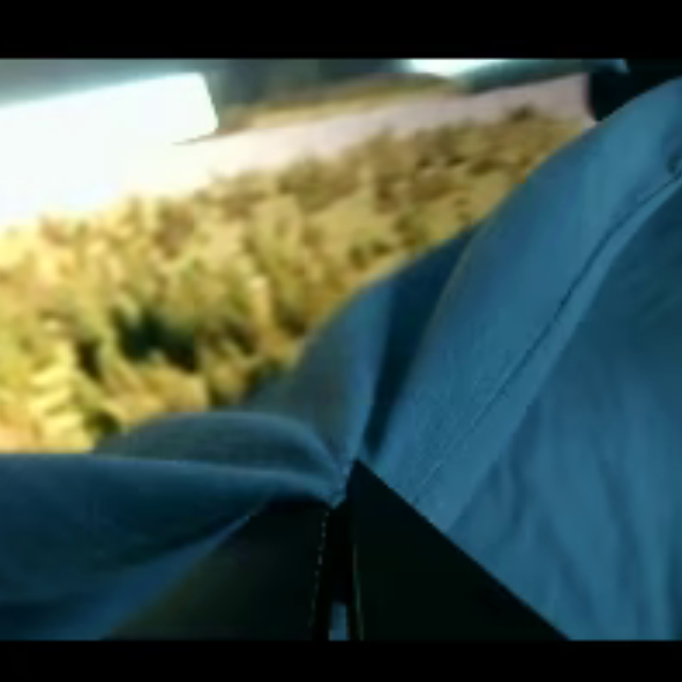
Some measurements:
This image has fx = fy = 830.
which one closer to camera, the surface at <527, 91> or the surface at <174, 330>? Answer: The surface at <174, 330>, it seems.
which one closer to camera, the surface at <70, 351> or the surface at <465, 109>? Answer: The surface at <70, 351>, it seems.
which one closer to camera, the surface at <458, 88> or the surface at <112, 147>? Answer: The surface at <112, 147>, it seems.
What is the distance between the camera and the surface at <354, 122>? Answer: Roughly 38.5 cm from the viewpoint.
